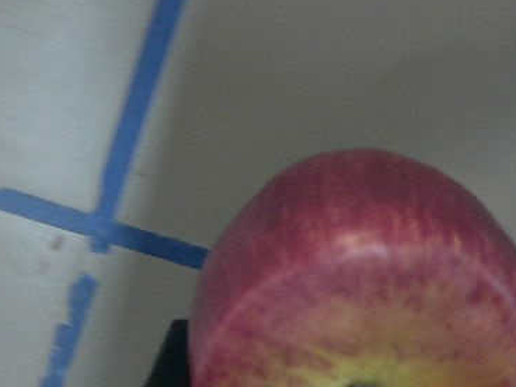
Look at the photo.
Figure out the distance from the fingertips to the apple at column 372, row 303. Around 3.1 cm.
